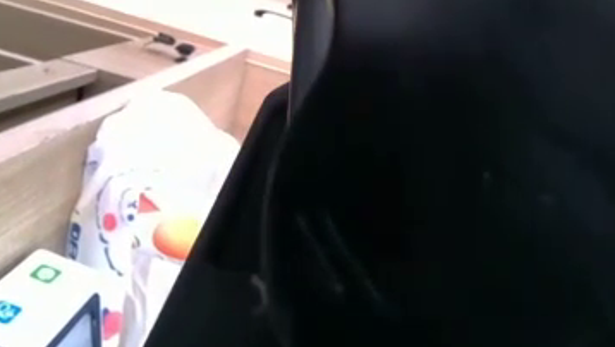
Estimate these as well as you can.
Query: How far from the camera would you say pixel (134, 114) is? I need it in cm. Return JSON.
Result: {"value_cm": 49.9}
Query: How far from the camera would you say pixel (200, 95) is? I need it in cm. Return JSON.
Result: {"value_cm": 76.2}
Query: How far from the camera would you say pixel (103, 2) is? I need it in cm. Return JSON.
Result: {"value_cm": 111.4}
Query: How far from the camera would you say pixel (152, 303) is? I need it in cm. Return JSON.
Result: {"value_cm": 48.7}
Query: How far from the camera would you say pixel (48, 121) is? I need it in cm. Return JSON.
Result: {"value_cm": 44.0}
